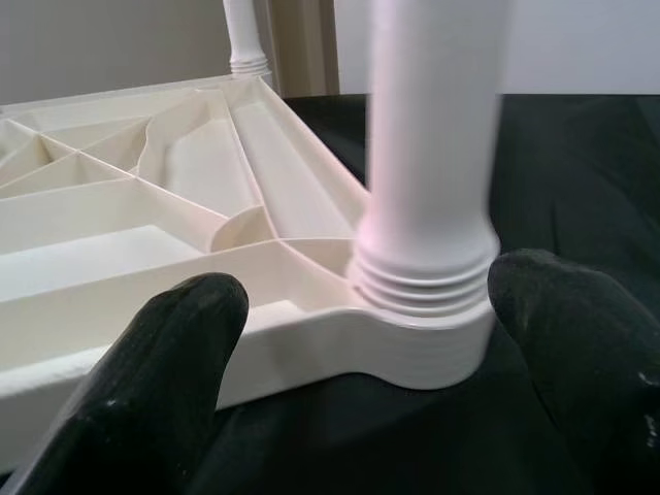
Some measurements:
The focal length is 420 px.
<question>Identify whichever of the spot at (380, 327) and the spot at (179, 331) lies farther from the camera.
Options: the spot at (179, 331) | the spot at (380, 327)</question>
<answer>the spot at (380, 327)</answer>
<question>For the spot at (96, 188) and the spot at (344, 455), whose distance to the camera is larger?
Options: the spot at (344, 455) | the spot at (96, 188)</question>
<answer>the spot at (96, 188)</answer>
<question>Of the two, the spot at (46, 184) and the spot at (463, 182), which one is farther back?
Options: the spot at (46, 184) | the spot at (463, 182)</question>
<answer>the spot at (46, 184)</answer>
<question>Q: distance between the spot at (463, 182) and the spot at (179, 331)?
Options: 0.025 meters | 0.079 meters | 0.044 meters</question>
<answer>0.079 meters</answer>
<question>Tell me how far into the scene the spot at (224, 360) sits, measured from the camera.
Options: 0.171 meters | 0.023 meters | 0.044 meters | 0.087 meters</question>
<answer>0.087 meters</answer>
